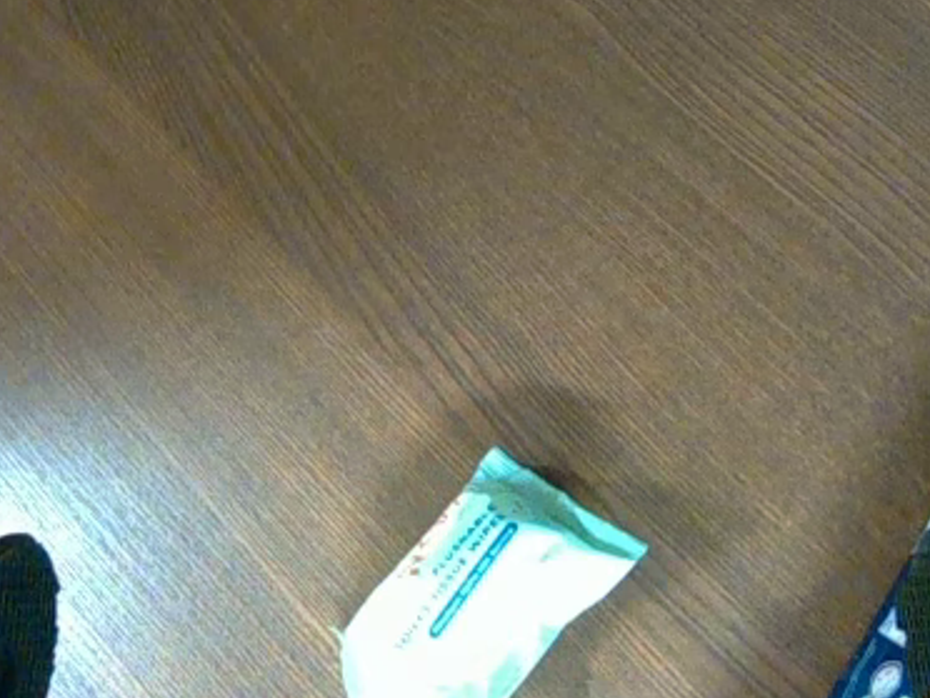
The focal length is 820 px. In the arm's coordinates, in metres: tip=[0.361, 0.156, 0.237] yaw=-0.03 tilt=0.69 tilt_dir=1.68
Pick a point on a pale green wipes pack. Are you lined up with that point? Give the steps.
Pale green wipes pack: pixel (516, 561)
Going straight down, the gripper lands at: (567, 512)
Error right in the picture ≈ -0.018 m
Error up in the picture ≈ -0.017 m
Picture right, in the arm's axes = (cos(yaw), sin(yaw)) = (cos(-0.03), sin(-0.03)) = (1.000, -0.030)
Picture up, in the arm's axes = (-sin(yaw), cos(yaw)) = (0.030, 1.000)
Move = error right * picture right + error up * picture up = -0.018 * (1.000, -0.030) + (-0.017) * (0.030, 1.000) = (-0.019, -0.016) m
Target = tip + move = (0.361, 0.156) + (-0.019, -0.016) = (0.342, 0.140) m
Distance to move = sqrt((-0.019)^2 + (-0.016)^2) = 0.025 m
Lined up (within 0.02 m)? 0.025 >= 0.02, so no
